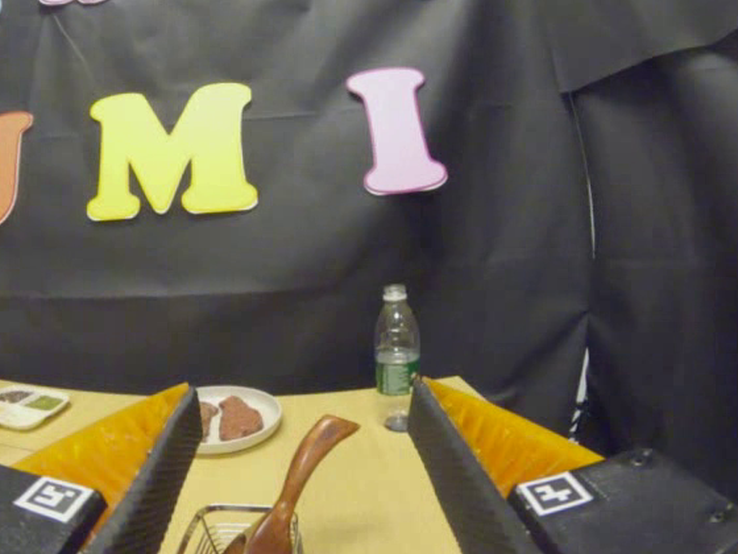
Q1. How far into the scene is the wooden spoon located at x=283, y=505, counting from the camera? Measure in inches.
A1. about 9.8 inches

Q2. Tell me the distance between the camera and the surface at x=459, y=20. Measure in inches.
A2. about 29.5 inches

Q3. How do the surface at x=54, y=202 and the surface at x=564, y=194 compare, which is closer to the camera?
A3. the surface at x=54, y=202

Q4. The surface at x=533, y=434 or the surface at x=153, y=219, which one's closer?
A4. the surface at x=533, y=434

